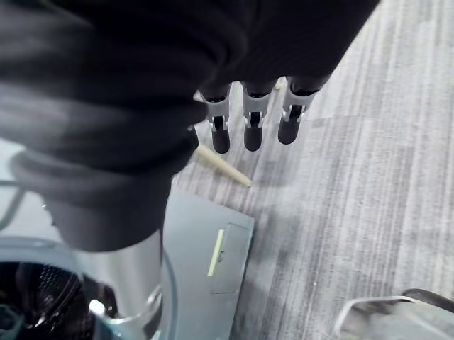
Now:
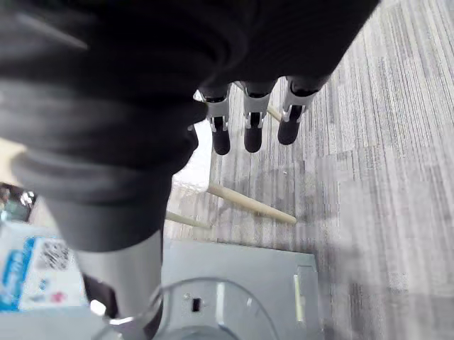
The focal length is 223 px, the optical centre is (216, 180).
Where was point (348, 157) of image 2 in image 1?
[323, 125]
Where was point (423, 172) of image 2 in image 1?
[395, 152]
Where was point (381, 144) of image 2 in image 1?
[361, 115]
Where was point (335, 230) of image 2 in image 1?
[284, 199]
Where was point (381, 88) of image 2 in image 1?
[384, 52]
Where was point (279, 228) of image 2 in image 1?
[233, 189]
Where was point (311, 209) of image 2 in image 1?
[269, 175]
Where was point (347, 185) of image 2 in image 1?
[312, 154]
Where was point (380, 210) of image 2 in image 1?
[335, 186]
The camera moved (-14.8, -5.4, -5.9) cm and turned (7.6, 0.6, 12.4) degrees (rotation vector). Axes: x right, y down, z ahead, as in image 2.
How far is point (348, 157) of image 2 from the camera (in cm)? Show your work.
Match in image 1: (323, 125)
Lens distortion: small
Corrected for the turn = (323, 125) rotated by (-7.6, -0.6, -12.4) degrees = (306, 135)
Parallax in x = 306 − 348 = -42 px
Pixels from centre = 306 − 216 = 90 px
Depth = (focal length × move right − pixels from centre × move ahead) / parallax = (223 × (-14.8) − 90 × (-5.9)) / (-42) = (-3300.4 − (-531)) / (-42) = -2769.4 / (-42) = 65.9 cm
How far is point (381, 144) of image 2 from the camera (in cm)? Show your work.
Match in image 1: (361, 115)
Lens distortion: small
Corrected for the turn = (361, 115) rotated by (-7.6, -0.6, -12.4) degrees = (339, 118)
Parallax in x = 339 − 381 = -42 px
Pixels from centre = 339 − 216 = 123 px
Depth = (focal length × move right − pixels from centre × move ahead) / parallax = (223 × (-14.8) − 123 × (-5.9)) / (-42) = (-3300.4 − (-725.7)) / (-42) = -2574.7 / (-42) = 61.3 cm
